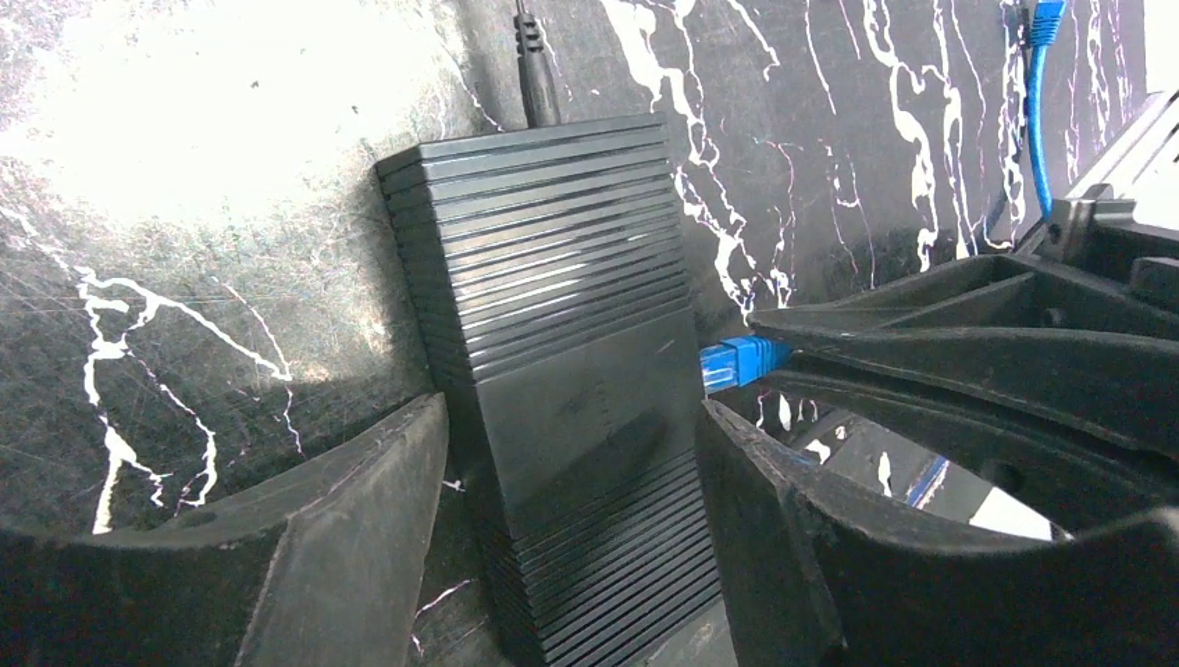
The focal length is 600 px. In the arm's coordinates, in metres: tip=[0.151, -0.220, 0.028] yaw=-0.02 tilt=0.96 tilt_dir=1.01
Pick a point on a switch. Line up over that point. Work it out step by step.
Switch: pixel (556, 277)
Going straight down, the gripper lands at: (569, 410)
Offset right in the picture ≈ -0.006 m
Offset up in the picture ≈ 0.033 m
Picture right, in the arm's axes = (cos(yaw), sin(yaw)) = (cos(-0.02), sin(-0.02)) = (1.000, -0.020)
Picture up, in the arm's axes = (-sin(yaw), cos(yaw)) = (0.020, 1.000)
Move = offset right × picture right + offset up × picture up = -0.006 × (1.000, -0.020) + 0.033 × (0.020, 1.000) = (-0.005, 0.033) m
Target = tip + move = (0.151, -0.220) + (-0.005, 0.033) = (0.146, -0.187) m
Distance to move = √((-0.005)² + 0.033²) = 0.033 m
Lined up already (within 0.02 m)? 0.033 ≥ 0.02, so no
